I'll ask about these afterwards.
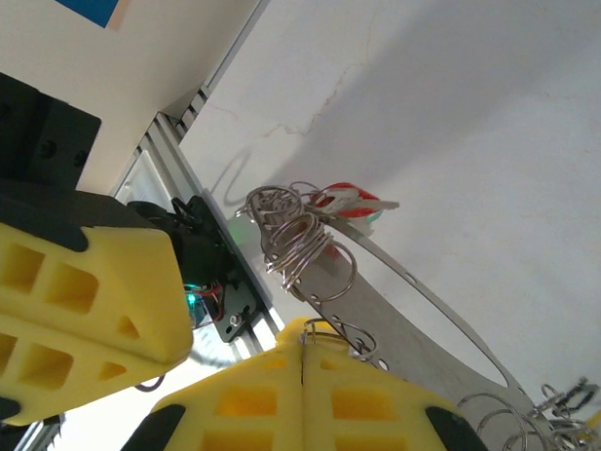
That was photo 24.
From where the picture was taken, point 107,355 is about 9 cm away.
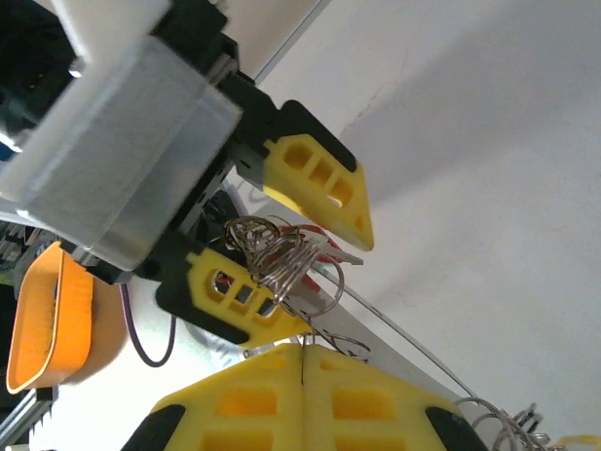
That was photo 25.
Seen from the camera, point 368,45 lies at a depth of 47 cm.
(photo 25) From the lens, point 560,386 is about 26 cm away.
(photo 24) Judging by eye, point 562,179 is 26 cm from the camera.
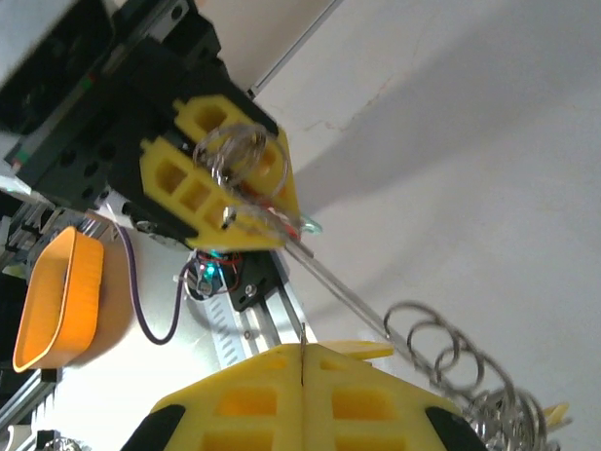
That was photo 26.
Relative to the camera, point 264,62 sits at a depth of 67 cm.
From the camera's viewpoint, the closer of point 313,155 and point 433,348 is point 433,348.
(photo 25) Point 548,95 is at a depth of 32 cm.
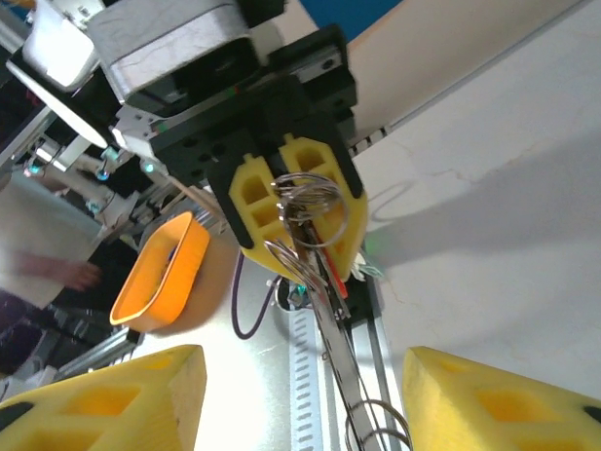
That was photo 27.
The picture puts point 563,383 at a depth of 28 cm.
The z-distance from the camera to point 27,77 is 38 cm.
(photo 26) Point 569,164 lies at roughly 29 cm from the camera.
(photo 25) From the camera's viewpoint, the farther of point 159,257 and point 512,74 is point 512,74.
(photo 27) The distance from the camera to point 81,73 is 35 cm.
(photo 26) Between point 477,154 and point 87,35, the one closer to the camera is point 87,35.
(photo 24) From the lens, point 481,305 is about 28 cm away.
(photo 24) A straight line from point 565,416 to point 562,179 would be 15 cm long.
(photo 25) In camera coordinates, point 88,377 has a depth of 62 cm.
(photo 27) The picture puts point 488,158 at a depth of 46 cm.
